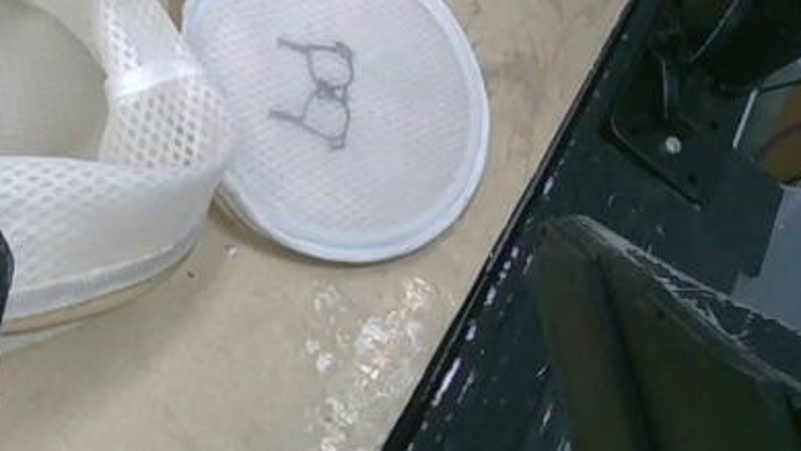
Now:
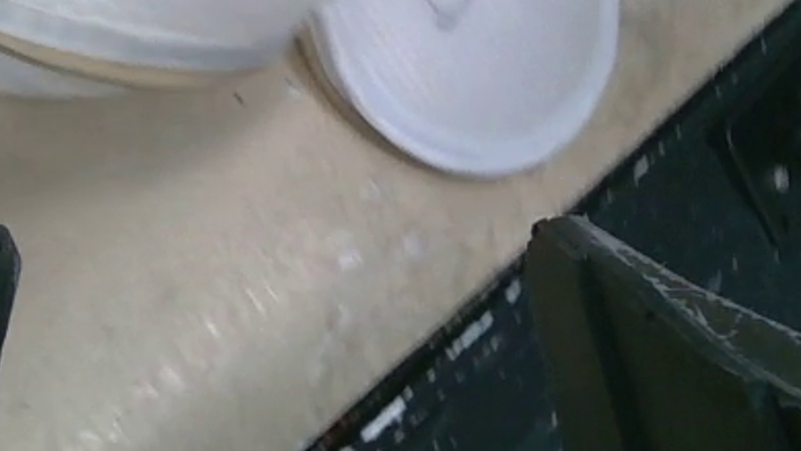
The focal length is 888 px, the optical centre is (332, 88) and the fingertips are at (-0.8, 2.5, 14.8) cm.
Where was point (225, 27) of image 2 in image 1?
[147, 245]
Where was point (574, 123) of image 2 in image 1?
[475, 176]
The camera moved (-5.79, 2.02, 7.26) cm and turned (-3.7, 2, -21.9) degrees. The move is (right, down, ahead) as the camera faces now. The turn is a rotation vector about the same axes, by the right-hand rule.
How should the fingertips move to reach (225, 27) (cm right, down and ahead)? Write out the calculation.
Match in image 1: (147, 245)
Lens distortion: small
Corrected for the turn = (147, 245) rotated by (3.7, -2, 21.9) degrees = (82, 103)
Parallax in x = 82 − 225 = -143 px
Pixels from centre = 82 − 332 = -250 px
Depth = (focal length × move right − pixels from centre × move ahead) ÷ parallax = (888 × (-5.79) − (-250) × 7.26) ÷ (-143) = (-5141.52 − (-1815)) ÷ (-143) = -3326.52 ÷ (-143) = 23.3 cm
Right of the camera = (x − centre x) × depth ÷ focal length = (225 − 332) × 23.3 ÷ 888 = -2.8 cm
Down from the camera = (y − centre y) × depth ÷ focal length = (27 − 88) × 23.3 ÷ 888 = -1.6 cm
From the fingertips = (right, down, depth) − fingertips = (-2.8, -1.6, 23.3) − (-0.8, 2.5, 14.8) = (-2.0, -4.1, 8.5) cm
Would the fingertips close on that exact spot? no
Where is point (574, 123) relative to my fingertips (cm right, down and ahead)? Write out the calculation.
Match in image 1: (475, 176)
Lens distortion: small
Corrected for the turn = (475, 176) rotated by (3.7, -2, 21.9) degrees = (411, 160)
Parallax in x = 411 − 574 = -163 px
Pixels from centre = 411 − 332 = 79 px
Depth = (focal length × move right − pixels from centre × move ahead) ÷ parallax = (888 × (-5.79) − 79 × 7.26) ÷ (-163) = (-5141.52 − 573.54) ÷ (-163) = -5715.06 ÷ (-163) = 35.1 cm
Right of the camera = (x − centre x) × depth ÷ focal length = (574 − 332) × 35.1 ÷ 888 = 9.6 cm
Down from the camera = (y − centre y) × depth ÷ focal length = (123 − 88) × 35.1 ÷ 888 = 1.4 cm
From the fingertips = (right, down, depth) − fingertips = (9.6, 1.4, 35.1) − (-0.8, 2.5, 14.8) = (10.4, -1.1, 20.3) cm
Would the fingertips close on that exact spot? no
